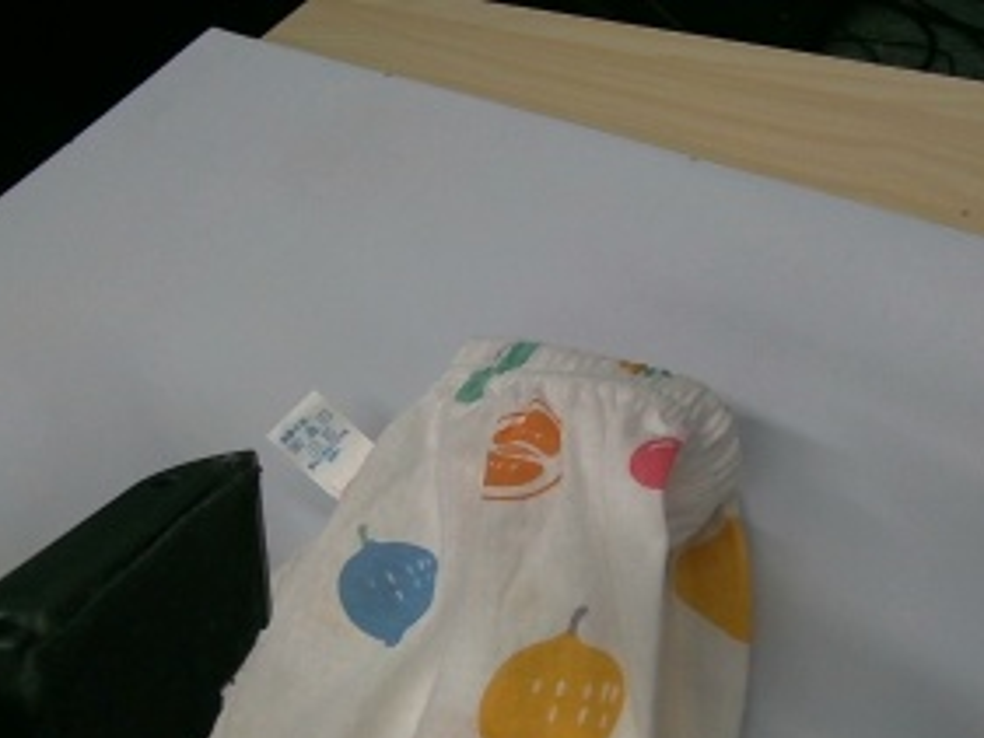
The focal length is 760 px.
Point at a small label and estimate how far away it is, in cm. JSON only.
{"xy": [323, 435], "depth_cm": 24.0}
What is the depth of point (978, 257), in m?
0.230
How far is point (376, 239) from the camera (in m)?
0.328
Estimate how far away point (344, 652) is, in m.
0.192
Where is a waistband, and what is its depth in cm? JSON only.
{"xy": [607, 396], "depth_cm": 17.9}
